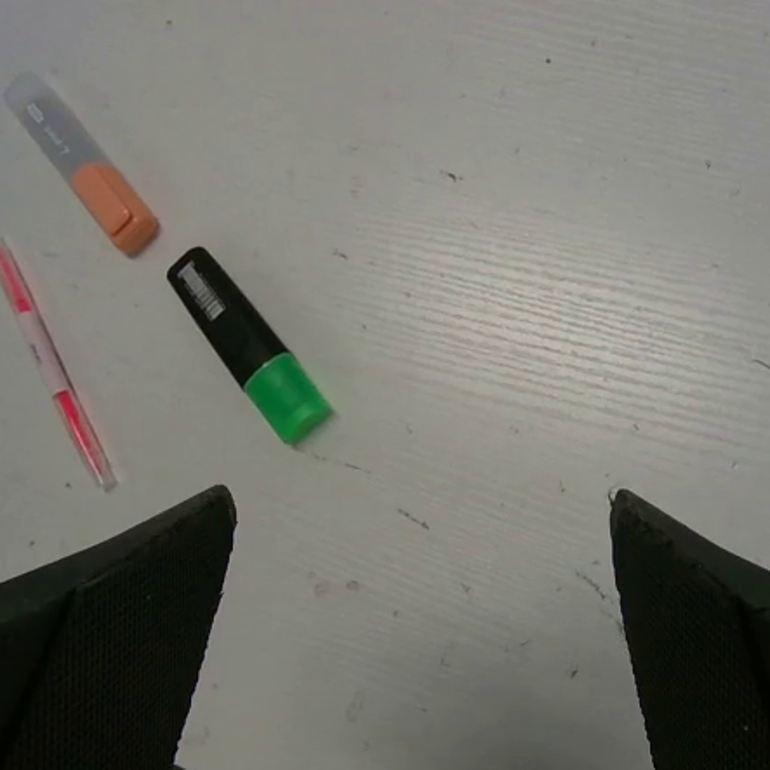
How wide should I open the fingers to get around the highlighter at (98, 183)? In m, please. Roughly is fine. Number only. 0.02
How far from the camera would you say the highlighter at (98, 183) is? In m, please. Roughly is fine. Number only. 0.33
